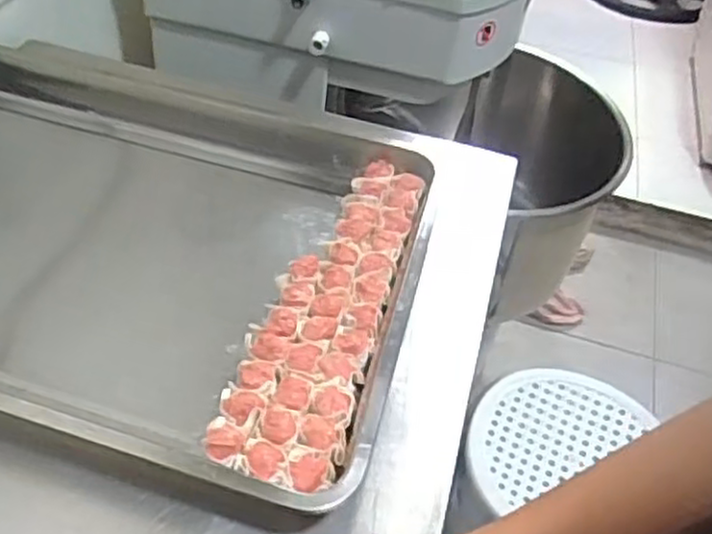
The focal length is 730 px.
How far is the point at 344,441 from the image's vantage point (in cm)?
51.7

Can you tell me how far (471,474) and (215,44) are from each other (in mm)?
668

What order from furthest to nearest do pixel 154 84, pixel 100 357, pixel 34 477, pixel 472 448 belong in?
pixel 472 448 → pixel 154 84 → pixel 100 357 → pixel 34 477

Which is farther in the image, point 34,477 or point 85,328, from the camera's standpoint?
point 85,328

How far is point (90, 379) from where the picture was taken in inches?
22.40

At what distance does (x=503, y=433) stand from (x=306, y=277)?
46.5 cm

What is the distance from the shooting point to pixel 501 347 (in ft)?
5.221

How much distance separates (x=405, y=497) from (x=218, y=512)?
131 millimetres

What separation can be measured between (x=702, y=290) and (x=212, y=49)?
1.283 m

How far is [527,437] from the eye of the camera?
0.962 metres

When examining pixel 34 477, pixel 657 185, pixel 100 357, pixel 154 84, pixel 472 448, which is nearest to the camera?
pixel 34 477

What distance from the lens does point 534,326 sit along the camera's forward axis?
163.1 cm

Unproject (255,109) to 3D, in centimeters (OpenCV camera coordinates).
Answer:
(-10.4, -16.2, 74.0)

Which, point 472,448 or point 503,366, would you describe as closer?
point 472,448

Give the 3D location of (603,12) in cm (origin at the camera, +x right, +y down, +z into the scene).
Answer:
(76.7, -79.6, 233.8)

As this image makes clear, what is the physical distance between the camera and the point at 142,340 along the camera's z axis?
23.62 inches

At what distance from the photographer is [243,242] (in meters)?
0.693

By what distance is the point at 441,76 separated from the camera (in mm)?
970

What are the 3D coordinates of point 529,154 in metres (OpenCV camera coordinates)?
(0.258, -0.171, 1.122)

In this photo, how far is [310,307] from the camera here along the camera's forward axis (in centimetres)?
59.7

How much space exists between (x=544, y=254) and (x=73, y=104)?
69.2 cm

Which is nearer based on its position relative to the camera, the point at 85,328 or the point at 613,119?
the point at 85,328

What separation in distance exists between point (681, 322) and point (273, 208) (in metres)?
1.279
